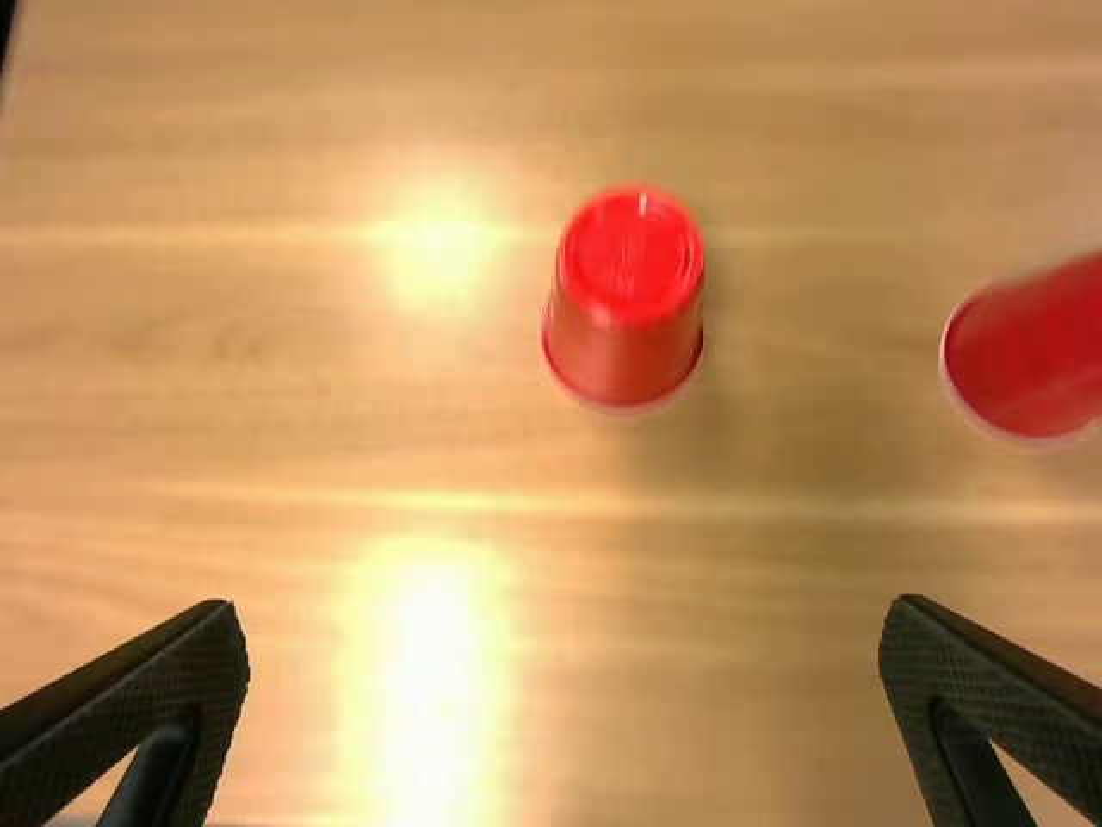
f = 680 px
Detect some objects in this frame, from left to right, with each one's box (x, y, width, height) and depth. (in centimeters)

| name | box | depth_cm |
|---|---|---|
| red plastic cup | [542, 188, 162, 219] | 28.8 |
| red plastic cup | [942, 255, 160, 183] | 32.7 |

